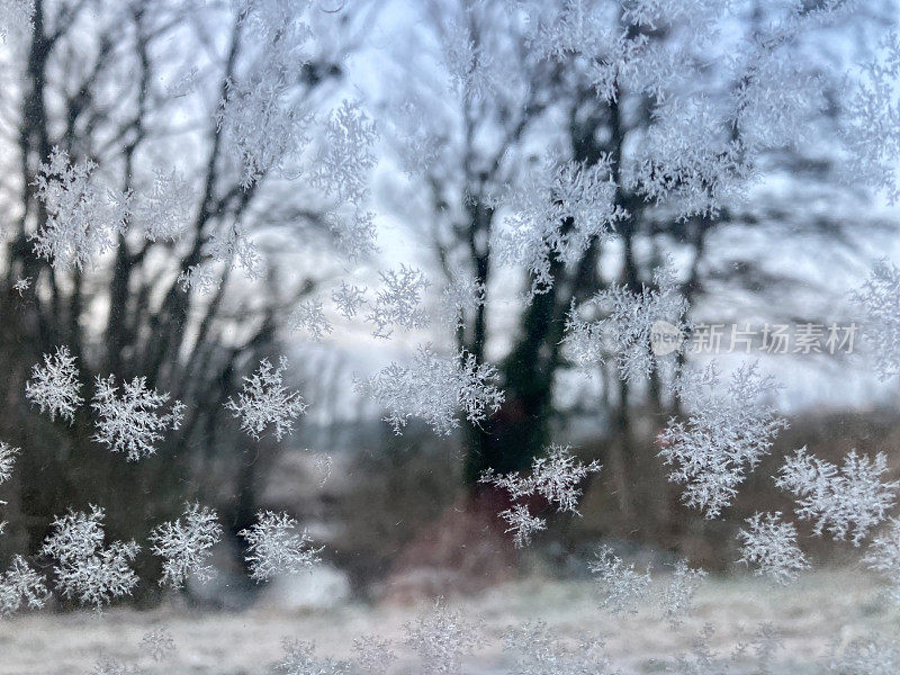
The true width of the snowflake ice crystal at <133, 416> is 0.4 in.
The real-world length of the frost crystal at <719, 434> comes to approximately 0.7 in.
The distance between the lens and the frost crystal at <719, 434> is 4.5 in.
